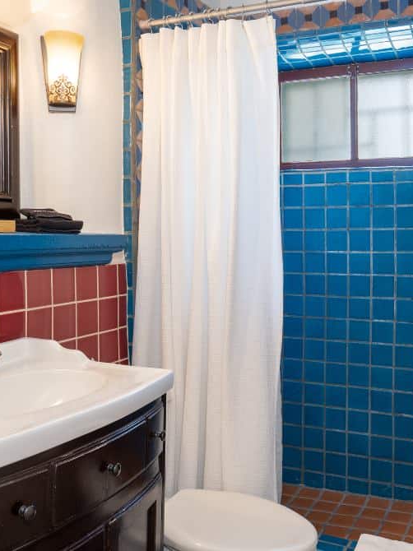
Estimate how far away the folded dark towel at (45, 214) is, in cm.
205.9
